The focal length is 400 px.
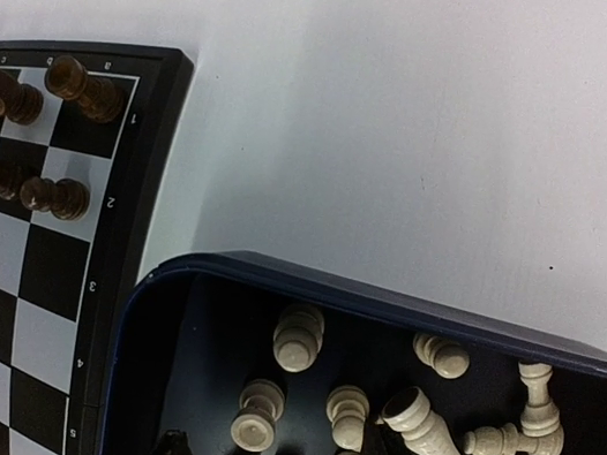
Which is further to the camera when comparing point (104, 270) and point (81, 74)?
point (104, 270)

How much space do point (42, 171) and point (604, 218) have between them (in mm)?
234

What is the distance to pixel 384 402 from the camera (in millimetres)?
137

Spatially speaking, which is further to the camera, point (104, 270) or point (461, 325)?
point (104, 270)

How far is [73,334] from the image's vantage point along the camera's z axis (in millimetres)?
129

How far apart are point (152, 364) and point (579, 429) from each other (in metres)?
0.179

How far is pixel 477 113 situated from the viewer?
0.142 meters

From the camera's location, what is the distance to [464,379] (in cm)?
13.6

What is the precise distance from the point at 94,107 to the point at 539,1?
19.6 centimetres

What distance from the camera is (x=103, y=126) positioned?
0.433 feet

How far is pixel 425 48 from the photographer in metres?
0.144

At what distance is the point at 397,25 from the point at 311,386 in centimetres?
14.6

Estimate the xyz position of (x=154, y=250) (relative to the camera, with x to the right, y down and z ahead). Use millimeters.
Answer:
(-57, 9, 144)

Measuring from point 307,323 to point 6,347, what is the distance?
130mm

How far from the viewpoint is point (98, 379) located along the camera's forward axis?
12.9 cm

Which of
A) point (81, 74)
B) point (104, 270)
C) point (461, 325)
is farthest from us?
point (104, 270)

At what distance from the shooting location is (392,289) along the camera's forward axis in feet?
0.462

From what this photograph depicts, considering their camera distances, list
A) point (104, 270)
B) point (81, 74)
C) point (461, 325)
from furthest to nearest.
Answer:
point (104, 270)
point (81, 74)
point (461, 325)

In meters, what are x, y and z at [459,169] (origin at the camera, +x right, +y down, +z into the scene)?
(0.059, -0.022, 0.142)

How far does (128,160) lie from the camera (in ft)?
0.431

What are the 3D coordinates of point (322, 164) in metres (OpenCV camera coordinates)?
(0.007, -0.023, 0.144)
